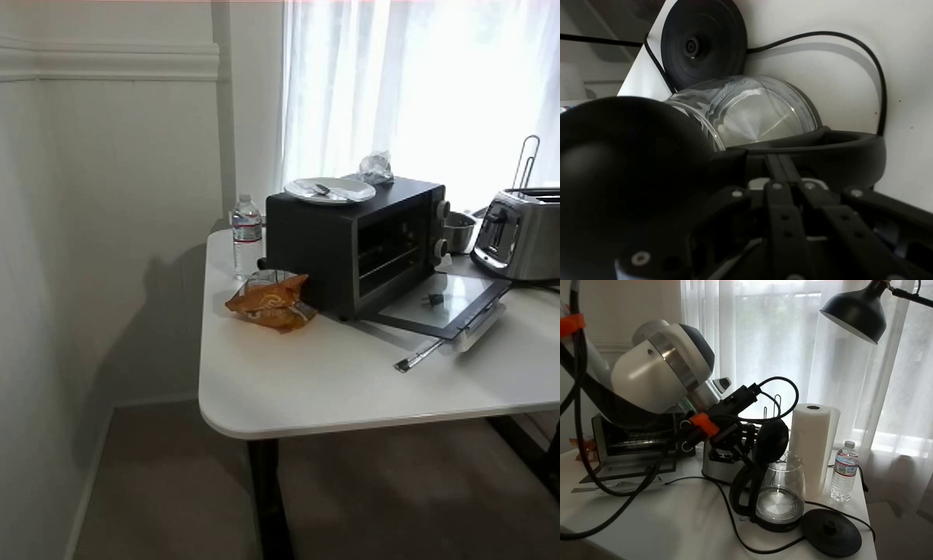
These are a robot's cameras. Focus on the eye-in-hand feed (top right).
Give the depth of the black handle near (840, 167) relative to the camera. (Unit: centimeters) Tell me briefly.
The depth of the black handle near (840, 167) is 18.4cm.
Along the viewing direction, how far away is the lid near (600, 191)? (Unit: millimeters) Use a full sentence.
From the viewpoint of this photo, the lid near (600, 191) is 153mm away.
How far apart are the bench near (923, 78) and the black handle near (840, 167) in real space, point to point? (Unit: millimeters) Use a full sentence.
The actual distance between the bench near (923, 78) and the black handle near (840, 167) is close to 174mm.
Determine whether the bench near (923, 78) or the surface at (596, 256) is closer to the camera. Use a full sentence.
Of the bench near (923, 78) and the surface at (596, 256), the shallower in depth is the surface at (596, 256).
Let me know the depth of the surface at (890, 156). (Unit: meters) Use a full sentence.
The camera sees the surface at (890, 156) at a depth of 0.318m.
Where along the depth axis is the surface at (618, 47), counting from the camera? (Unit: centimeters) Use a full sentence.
Along the camera's viewing axis, the surface at (618, 47) is 167.0cm out.
